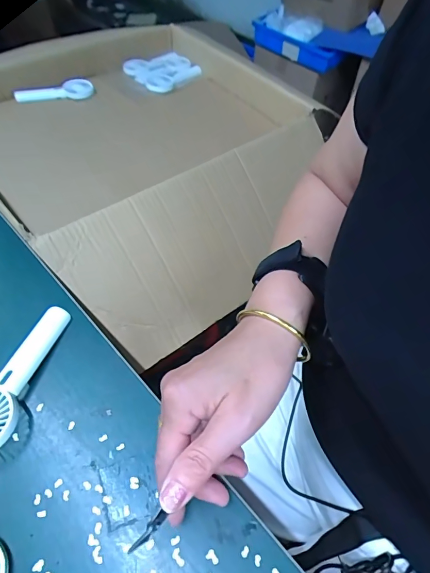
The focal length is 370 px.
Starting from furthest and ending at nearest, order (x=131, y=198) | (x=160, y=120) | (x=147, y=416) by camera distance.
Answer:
(x=160, y=120) > (x=131, y=198) > (x=147, y=416)

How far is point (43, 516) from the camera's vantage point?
278 millimetres

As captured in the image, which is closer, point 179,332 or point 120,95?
point 179,332

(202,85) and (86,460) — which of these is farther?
(202,85)

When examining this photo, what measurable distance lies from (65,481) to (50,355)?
0.365 ft

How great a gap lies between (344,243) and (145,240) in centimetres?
29.8

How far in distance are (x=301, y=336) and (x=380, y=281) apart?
0.07m

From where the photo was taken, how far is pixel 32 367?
0.33 meters

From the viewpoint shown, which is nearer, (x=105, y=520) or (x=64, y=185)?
(x=105, y=520)

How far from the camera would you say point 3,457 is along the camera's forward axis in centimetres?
30.4

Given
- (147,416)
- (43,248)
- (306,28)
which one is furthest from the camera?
(306,28)

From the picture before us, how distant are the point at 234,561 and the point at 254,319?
0.17 metres

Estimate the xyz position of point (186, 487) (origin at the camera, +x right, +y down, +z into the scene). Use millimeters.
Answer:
(-17, 120, 221)

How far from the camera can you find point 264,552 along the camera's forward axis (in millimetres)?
269

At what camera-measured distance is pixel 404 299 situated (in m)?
0.27

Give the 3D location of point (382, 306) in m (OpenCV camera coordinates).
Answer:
(0.122, 0.015, 0.273)

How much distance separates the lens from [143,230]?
49.8cm

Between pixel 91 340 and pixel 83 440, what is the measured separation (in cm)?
9.2

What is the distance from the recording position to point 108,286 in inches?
18.41

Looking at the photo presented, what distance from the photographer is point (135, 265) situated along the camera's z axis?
486mm

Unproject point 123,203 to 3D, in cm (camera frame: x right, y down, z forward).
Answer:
(-11.9, -10.8, 48.5)

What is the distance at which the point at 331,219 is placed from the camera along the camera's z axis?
32.4cm

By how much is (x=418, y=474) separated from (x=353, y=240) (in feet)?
0.58
